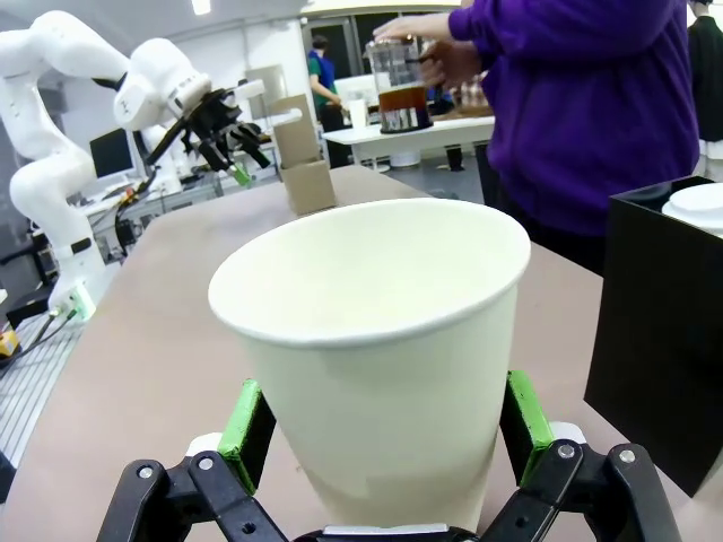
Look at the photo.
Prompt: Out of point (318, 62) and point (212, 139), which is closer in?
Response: point (212, 139)

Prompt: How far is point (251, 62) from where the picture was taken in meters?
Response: 5.66 meters

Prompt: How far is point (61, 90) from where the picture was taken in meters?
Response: 4.79 meters

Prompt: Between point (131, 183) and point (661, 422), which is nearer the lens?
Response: point (661, 422)

